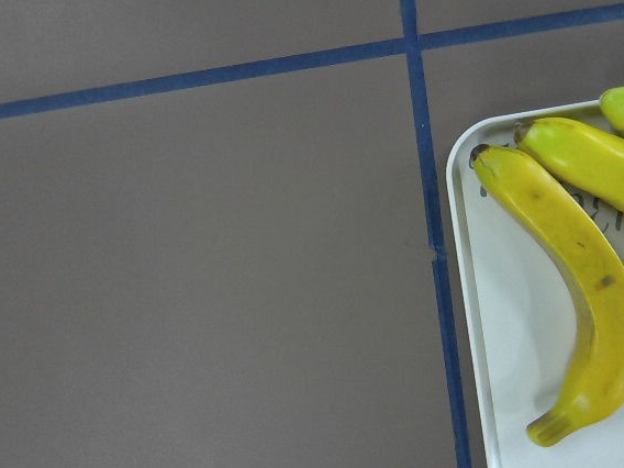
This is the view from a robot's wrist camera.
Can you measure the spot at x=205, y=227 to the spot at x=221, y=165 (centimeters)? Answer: They're about 4 cm apart.
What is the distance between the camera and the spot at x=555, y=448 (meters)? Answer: I'd say 0.34 m.
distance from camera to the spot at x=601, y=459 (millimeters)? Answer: Somewhere near 335 mm.
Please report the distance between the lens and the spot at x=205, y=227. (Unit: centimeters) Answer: 35 cm or so.
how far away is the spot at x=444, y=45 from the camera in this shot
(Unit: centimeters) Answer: It's about 33 cm away.
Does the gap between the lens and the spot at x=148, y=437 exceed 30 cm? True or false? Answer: true
